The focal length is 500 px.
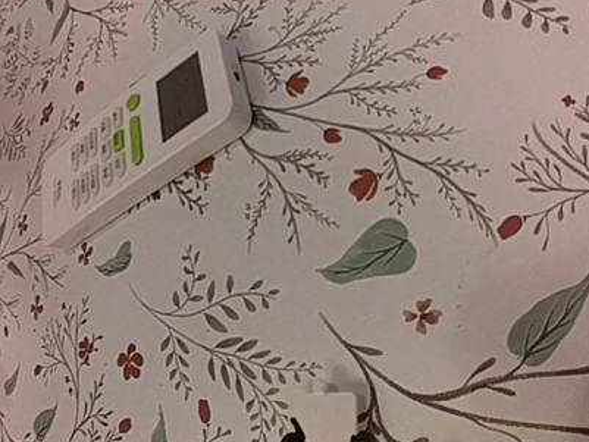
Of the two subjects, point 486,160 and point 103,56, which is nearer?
point 486,160

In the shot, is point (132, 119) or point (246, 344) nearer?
point (246, 344)

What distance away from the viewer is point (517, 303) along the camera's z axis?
0.438ft

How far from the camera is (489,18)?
0.521 ft

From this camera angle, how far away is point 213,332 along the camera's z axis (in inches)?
7.45

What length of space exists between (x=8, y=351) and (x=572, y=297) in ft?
0.989

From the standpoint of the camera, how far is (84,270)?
24.3 cm

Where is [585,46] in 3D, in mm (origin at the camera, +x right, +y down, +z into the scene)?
(95, -56, 138)

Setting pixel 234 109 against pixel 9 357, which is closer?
pixel 234 109

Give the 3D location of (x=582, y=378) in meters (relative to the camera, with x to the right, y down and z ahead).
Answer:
(0.079, 0.044, 0.118)

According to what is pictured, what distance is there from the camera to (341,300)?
0.164 metres

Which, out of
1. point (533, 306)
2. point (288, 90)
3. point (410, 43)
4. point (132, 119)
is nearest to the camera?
point (533, 306)

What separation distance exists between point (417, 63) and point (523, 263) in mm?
81

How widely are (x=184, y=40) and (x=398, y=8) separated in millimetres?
120

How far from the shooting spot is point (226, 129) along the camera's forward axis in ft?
0.651

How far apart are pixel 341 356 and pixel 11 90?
36.4 cm

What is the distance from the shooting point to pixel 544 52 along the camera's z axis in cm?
14.5

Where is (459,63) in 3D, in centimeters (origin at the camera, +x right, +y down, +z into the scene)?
(5.7, -5.4, 16.1)

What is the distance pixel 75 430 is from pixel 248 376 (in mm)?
115

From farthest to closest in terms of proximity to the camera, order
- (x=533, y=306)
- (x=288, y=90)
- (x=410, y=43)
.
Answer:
(x=288, y=90) > (x=410, y=43) > (x=533, y=306)

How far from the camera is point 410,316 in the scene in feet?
0.493

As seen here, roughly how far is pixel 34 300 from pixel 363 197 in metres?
0.208

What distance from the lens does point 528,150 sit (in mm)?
142
